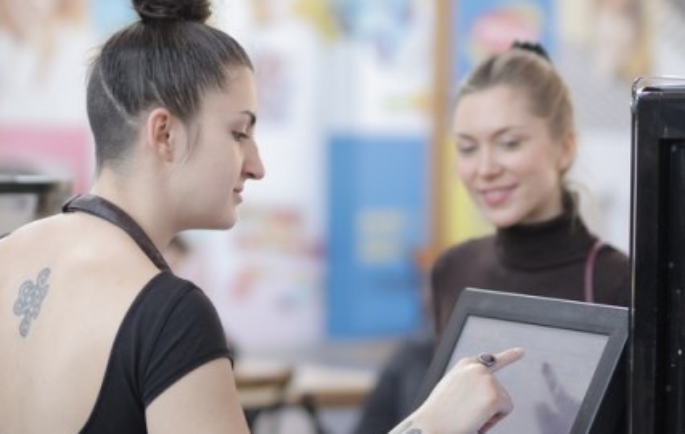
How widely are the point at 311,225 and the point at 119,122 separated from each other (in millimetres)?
7472

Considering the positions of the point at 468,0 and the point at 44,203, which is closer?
the point at 44,203

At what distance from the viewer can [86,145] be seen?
29.0 ft

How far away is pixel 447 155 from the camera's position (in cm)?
1018

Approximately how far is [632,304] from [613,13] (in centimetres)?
875

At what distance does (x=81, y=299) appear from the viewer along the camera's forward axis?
7.15 feet

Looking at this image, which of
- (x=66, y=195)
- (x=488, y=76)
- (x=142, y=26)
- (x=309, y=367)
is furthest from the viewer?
(x=309, y=367)

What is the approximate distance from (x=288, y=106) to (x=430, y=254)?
1.18 meters

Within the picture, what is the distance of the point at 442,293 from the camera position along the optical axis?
3820mm

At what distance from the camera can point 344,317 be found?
32.1 feet

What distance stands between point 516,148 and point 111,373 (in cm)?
156

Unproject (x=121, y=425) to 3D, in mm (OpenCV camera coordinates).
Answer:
(-262, 247, 2145)

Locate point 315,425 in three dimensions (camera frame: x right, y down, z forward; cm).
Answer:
(-10, 78, 680)

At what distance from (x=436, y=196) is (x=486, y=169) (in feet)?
21.6

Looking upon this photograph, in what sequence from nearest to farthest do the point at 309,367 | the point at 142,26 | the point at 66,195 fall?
the point at 142,26
the point at 66,195
the point at 309,367

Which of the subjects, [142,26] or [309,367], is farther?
[309,367]

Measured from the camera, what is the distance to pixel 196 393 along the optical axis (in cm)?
210

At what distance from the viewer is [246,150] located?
2294 mm

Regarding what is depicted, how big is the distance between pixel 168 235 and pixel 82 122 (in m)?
6.48

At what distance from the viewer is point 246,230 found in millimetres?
9469

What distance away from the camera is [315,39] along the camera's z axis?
9.70 m

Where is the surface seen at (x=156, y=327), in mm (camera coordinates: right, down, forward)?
(-217, 129, 2112)
